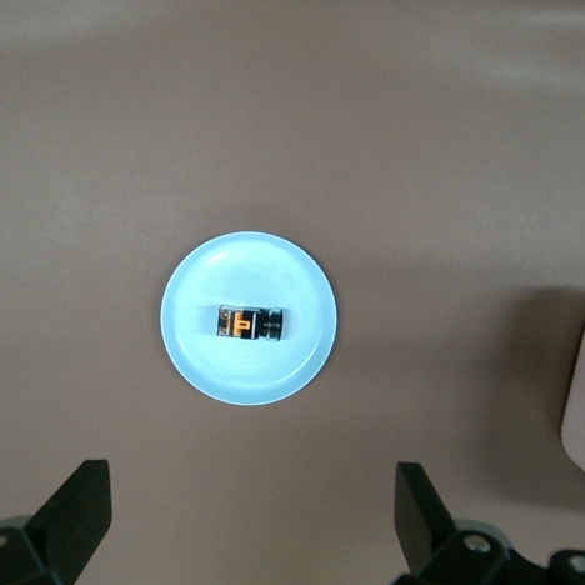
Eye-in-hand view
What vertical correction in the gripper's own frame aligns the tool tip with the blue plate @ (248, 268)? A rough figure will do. up: 7 cm
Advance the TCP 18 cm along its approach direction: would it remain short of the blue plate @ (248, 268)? yes
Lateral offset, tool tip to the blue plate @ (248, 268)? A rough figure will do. left: 3 cm
